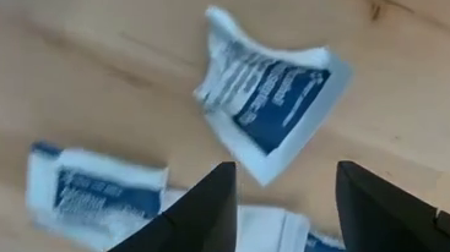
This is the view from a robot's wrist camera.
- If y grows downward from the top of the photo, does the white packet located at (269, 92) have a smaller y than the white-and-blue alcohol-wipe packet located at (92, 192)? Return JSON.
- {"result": "yes"}
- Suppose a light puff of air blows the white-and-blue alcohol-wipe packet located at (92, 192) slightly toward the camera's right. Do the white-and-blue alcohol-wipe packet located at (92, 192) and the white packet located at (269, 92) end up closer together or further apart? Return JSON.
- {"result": "closer together"}
